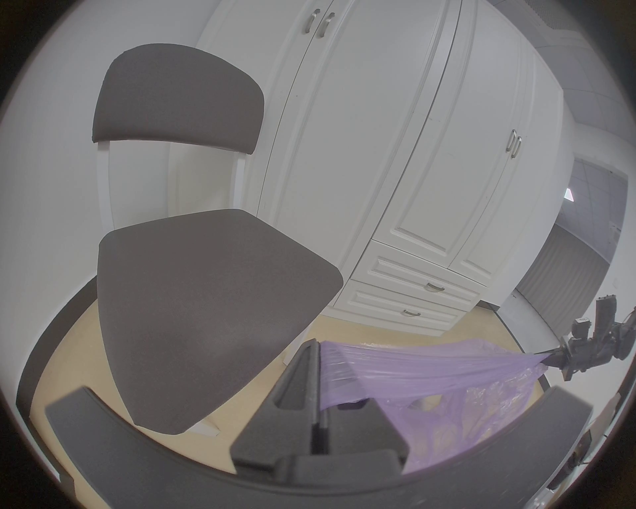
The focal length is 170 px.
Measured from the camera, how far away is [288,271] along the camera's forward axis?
29.5 centimetres

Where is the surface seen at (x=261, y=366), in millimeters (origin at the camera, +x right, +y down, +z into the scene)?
(-61, 120, 160)

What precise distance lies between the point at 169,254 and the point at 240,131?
330 millimetres

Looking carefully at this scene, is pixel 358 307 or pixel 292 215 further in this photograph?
pixel 358 307

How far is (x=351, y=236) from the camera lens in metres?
0.587

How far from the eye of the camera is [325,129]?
42.0 centimetres

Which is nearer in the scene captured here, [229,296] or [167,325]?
[167,325]

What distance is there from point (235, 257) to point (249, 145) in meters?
0.315

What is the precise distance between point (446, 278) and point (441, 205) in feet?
1.131

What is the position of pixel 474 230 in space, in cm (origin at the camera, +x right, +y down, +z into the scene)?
(63.8, -10.2, 54.0)

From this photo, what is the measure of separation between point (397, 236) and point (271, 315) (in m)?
0.525

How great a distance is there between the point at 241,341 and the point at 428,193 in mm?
633

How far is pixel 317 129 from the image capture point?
0.421 meters

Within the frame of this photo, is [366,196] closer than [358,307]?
Yes

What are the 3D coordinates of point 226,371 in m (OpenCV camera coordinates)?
(-0.087, 0.111, 0.133)

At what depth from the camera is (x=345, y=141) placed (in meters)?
0.435

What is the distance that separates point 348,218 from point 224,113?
455mm

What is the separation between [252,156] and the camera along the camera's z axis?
0.464 meters

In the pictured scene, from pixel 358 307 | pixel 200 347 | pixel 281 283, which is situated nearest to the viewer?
pixel 200 347

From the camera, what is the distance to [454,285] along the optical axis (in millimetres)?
675

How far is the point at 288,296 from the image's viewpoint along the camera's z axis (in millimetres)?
245

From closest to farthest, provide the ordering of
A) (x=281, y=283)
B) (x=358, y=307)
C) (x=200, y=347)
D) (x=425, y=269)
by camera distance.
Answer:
1. (x=200, y=347)
2. (x=281, y=283)
3. (x=425, y=269)
4. (x=358, y=307)

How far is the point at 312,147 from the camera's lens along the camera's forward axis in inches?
17.67
